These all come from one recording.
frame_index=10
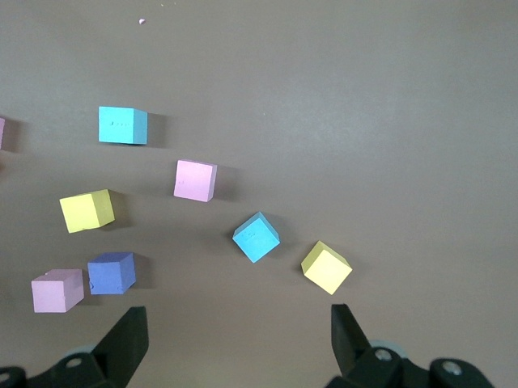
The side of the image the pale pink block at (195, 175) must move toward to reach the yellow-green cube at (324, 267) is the right.
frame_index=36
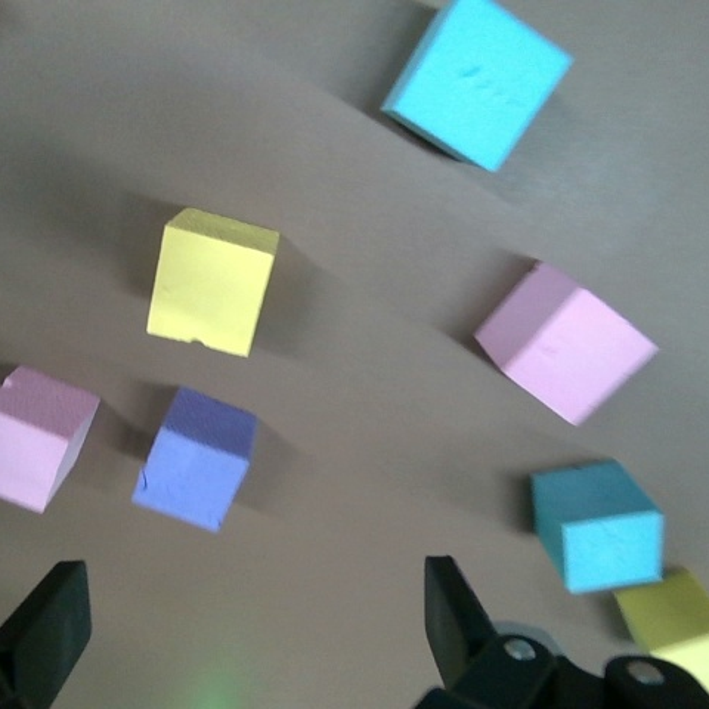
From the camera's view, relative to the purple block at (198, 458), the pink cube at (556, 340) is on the right.
